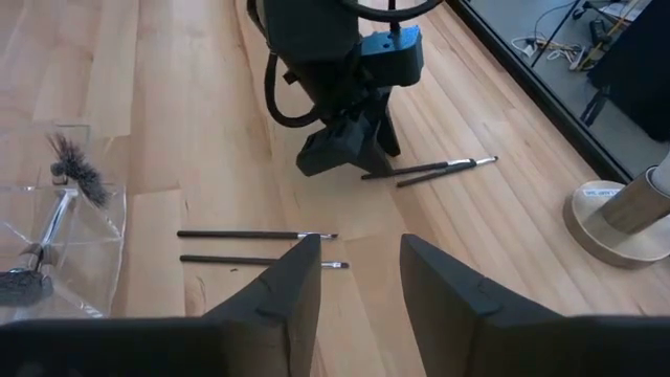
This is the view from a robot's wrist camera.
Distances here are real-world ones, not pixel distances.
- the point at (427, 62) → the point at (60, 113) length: 46.9 centimetres
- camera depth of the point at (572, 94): 205.7 centimetres
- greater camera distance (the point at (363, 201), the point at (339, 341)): The point at (363, 201)
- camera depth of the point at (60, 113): 35.6 centimetres
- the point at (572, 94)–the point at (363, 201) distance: 231.2 centimetres
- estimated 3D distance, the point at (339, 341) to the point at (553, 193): 30.1 centimetres
